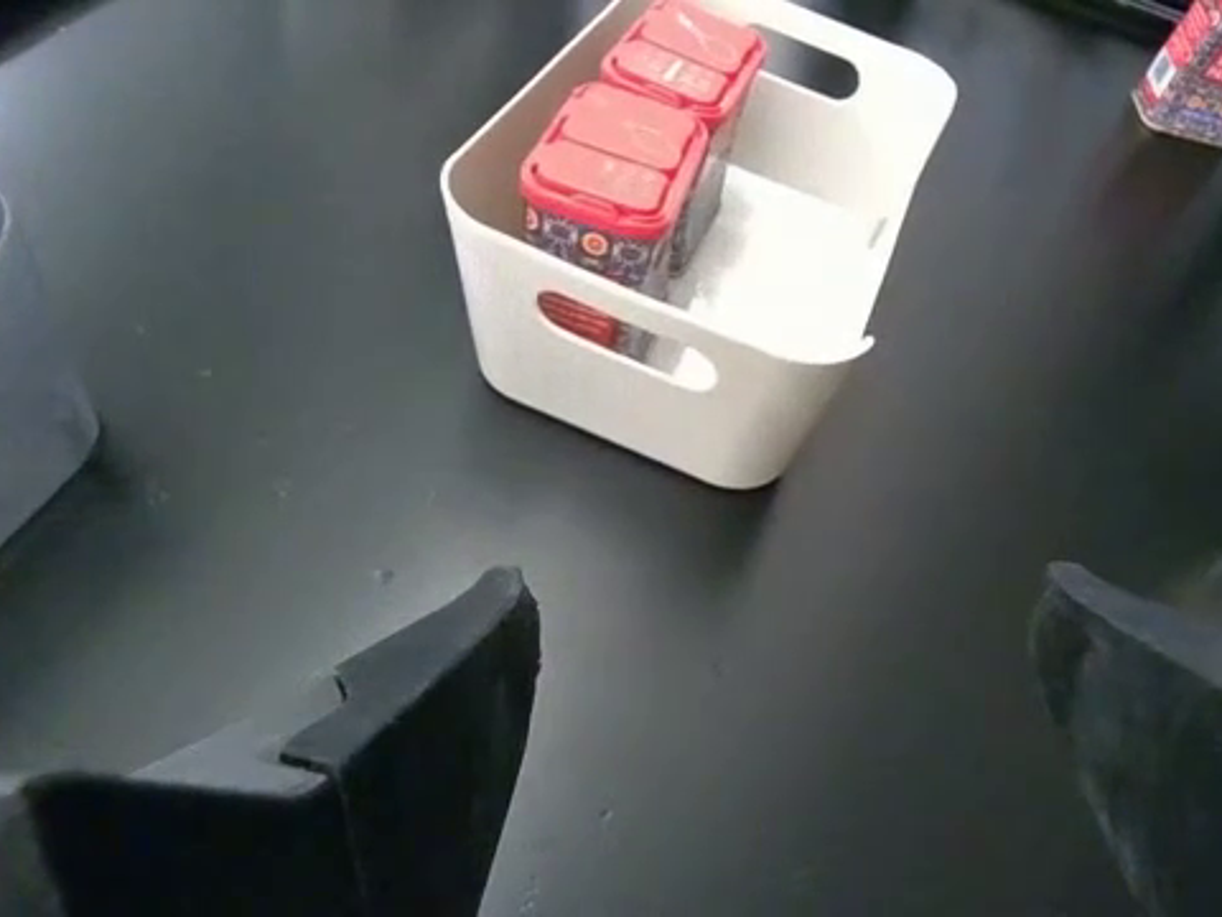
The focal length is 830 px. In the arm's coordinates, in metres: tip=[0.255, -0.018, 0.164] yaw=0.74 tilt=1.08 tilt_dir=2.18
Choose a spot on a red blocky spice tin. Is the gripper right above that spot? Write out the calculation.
Red blocky spice tin: at (617, 156)
Going straight down, the gripper lands at: (616, 896)
Gap right in the image: about -0.029 m
Gap up in the image: about 0.183 m
Image right, in the arm's axes = (cos(yaw), sin(yaw)) = (cos(0.74), sin(0.74)) = (0.738, 0.674)
Image up, in the arm's axes = (-sin(yaw), cos(yaw)) = (-0.674, 0.738)
Move = gap right * image right + gap up * image up = -0.029 * (0.738, 0.674) + 0.183 * (-0.674, 0.738) = (-0.145, 0.116) m
New position = tip + move = (0.255, -0.018) + (-0.145, 0.116) = (0.110, 0.098) m
Length of the move = sqrt((-0.145)^2 + 0.116^2) = 0.186 m
Lined up (within 0.02 m)? 0.186 >= 0.02, so no
